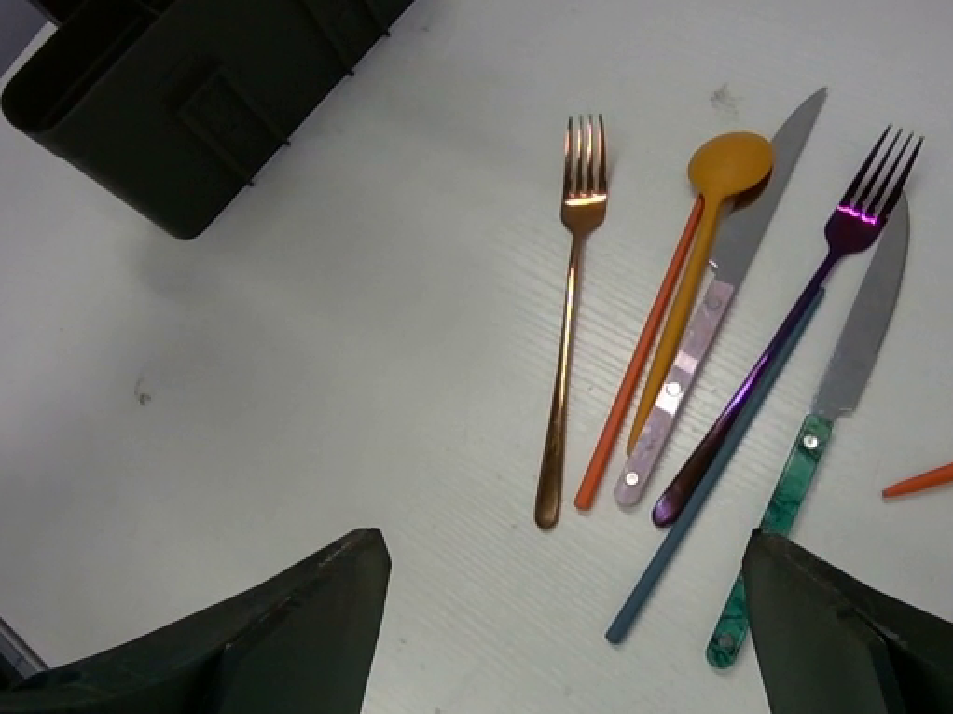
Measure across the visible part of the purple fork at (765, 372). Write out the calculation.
Real size ≈ 21.5 cm
Opposite edges: (678, 517), (909, 134)
Size in the image = sqrt((909 - 678)^2 + (517 - 134)^2) = 447 px
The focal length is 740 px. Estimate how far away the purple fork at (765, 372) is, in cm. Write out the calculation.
Depth = focal length * real size / size in the image = 740 * 21.5 / 447 = 35.6 cm
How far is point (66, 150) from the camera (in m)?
0.35
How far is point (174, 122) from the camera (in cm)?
38.1
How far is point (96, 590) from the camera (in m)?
0.38
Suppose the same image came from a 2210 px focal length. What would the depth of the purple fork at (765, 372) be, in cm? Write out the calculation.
Depth = focal length * real size / size in the image = 2210 * 21.5 / 447 = 106.3 cm
